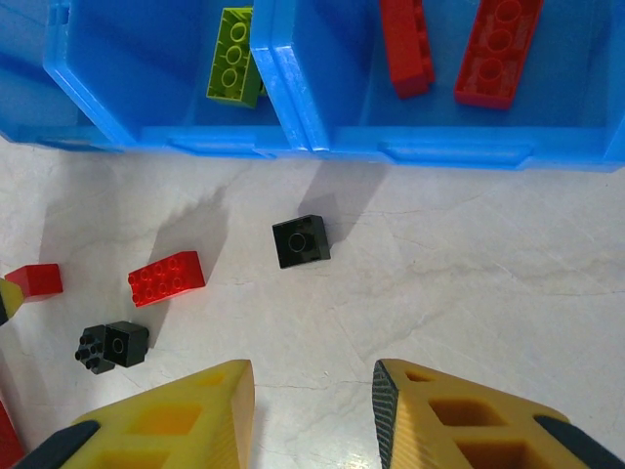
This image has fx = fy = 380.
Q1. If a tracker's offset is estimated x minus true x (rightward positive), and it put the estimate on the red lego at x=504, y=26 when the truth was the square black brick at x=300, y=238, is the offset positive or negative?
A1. Positive.

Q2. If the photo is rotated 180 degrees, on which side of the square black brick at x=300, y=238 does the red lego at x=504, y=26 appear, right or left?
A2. Left.

